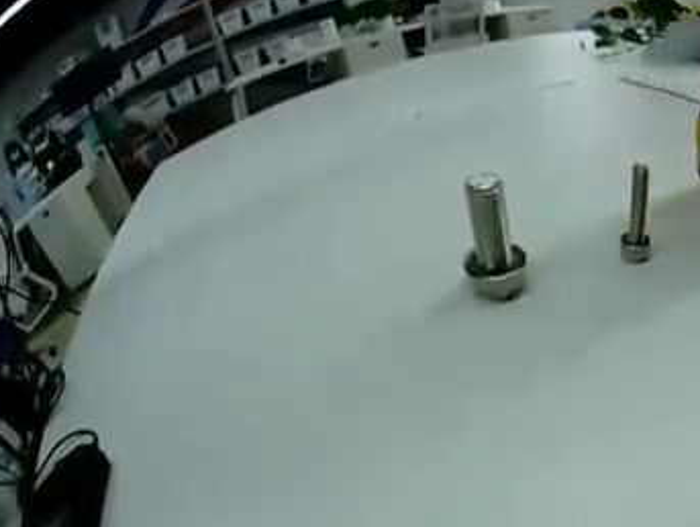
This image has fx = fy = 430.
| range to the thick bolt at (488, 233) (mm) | 216 |
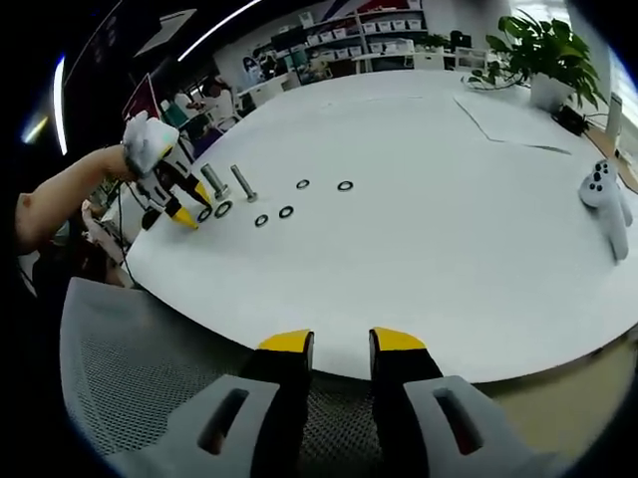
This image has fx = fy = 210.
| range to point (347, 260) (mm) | 185 |
